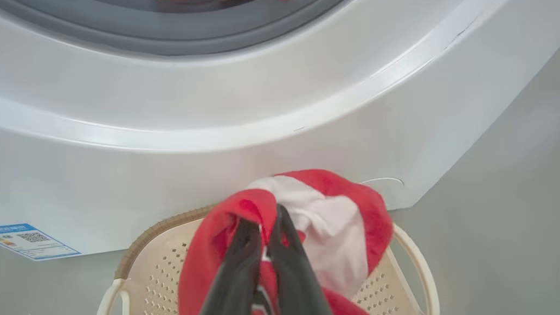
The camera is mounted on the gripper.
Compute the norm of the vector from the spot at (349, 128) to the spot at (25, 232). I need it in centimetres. 38.7 cm.
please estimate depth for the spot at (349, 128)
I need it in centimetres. 25.6 cm.
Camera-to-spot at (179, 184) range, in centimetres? 27.5 cm.
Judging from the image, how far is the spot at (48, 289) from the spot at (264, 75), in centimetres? 44.4 cm.
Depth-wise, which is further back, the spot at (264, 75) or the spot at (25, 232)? The spot at (25, 232).
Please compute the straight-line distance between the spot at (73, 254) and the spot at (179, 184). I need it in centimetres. 23.4 cm.
